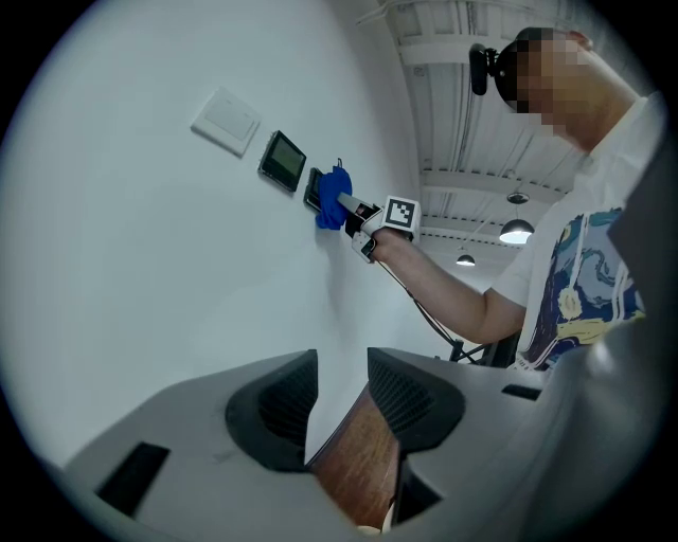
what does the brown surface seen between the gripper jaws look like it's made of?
it looks like it's made of wood.
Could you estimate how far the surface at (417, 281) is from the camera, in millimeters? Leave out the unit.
292
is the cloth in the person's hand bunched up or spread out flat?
it's bunched up.
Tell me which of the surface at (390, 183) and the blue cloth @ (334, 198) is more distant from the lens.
surface at (390, 183)
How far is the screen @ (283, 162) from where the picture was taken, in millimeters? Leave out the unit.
254
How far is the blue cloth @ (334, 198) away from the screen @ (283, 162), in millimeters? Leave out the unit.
148
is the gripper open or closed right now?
the gripper is open, with a gap between its jaws.
